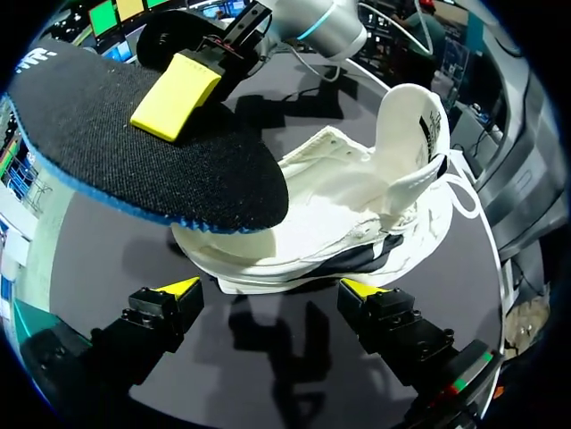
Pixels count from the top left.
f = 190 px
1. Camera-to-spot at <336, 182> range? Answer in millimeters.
161 mm
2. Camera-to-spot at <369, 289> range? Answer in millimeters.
88 mm
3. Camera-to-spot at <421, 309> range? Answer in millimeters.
152 mm
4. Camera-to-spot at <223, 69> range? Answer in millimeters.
73 mm
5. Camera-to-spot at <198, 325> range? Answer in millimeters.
163 mm
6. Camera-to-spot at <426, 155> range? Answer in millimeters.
75 mm
